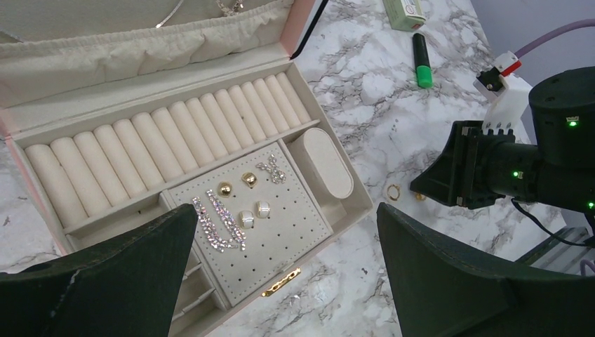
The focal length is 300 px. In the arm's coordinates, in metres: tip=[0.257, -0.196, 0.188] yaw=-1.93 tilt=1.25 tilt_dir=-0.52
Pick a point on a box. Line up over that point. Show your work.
Box: pixel (69, 98)
Spot straight below the gripper: (234, 235)
Offset right in the image ≈ -0.120 m
Offset up in the image ≈ 0.082 m
Image right, in the arm's axes = (cos(yaw), sin(yaw)) = (cos(-1.93), sin(-1.93)) = (-0.352, -0.936)
Image up, in the arm's axes = (-sin(yaw), cos(yaw)) = (0.936, -0.352)
Move = offset right × image right + offset up × image up = -0.120 × (-0.352, -0.936) + 0.082 × (0.936, -0.352) = (0.119, 0.083) m
Target = tip + move = (0.257, -0.196) + (0.119, 0.083) = (0.376, -0.113) m
Length of the move = √(0.119² + 0.083²) = 0.145 m
Lined up already (within 0.02 m)? 0.145 ≥ 0.02, so no
